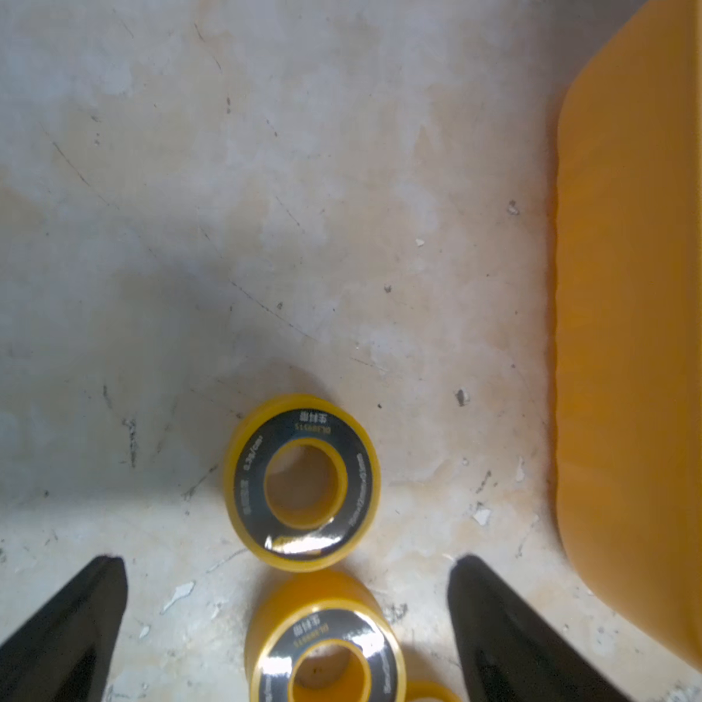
Suppose the image is mirrored across its vertical midline. Is the yellow box @ [641, 388] then right or left of centre?
left
Sharing only one half of the picture, left or right, which half would mostly show the yellow box @ [641, 388]?
right
